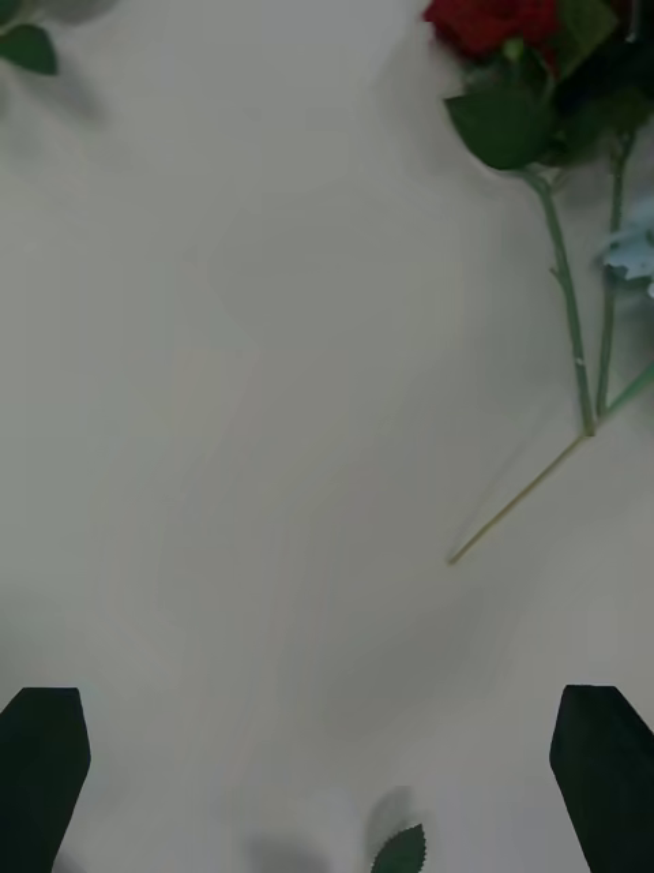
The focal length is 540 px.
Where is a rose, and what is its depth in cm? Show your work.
Location: (493, 19)
Endpoints: (435, 30), (555, 30)
Size in pixels = 555 - 435 = 120 px
Physical size ≈ 7.0 cm
Distance from the camera = focal length * physical size / size in pixels = 540 * 7.0 / 120 = 31.5 cm
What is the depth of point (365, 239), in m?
0.330
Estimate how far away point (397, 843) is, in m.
0.316
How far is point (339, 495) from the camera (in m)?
0.327
